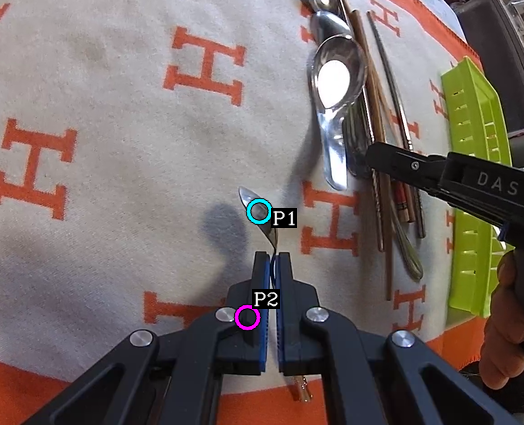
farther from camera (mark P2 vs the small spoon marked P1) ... small spoon marked P1
